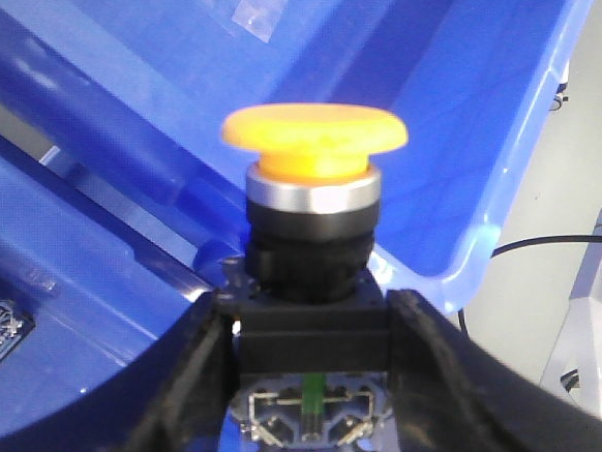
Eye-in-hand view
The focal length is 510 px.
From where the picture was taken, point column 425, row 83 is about 38 centimeters away.
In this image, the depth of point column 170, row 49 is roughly 33 centimeters.
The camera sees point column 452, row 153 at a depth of 26 centimeters.
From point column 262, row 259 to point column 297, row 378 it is 3 centimeters.
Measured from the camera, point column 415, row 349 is 9 centimeters away.
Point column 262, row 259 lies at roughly 10 centimeters from the camera.
